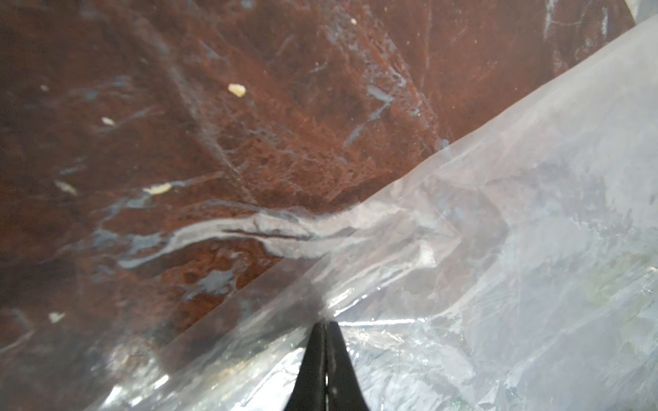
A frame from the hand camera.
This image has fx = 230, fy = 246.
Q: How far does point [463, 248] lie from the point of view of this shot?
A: Its depth is about 4.9 inches.
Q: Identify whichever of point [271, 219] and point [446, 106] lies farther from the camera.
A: That would be point [446, 106].
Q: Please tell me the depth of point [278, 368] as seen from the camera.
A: Close to 3.6 inches.
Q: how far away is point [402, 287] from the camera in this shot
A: 4.4 inches or so.
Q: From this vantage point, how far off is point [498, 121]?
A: Point [498, 121] sits about 4.6 inches away.
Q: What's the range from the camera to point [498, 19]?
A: The depth is 4.1 inches.
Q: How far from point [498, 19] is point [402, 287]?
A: 4.9 inches or so.
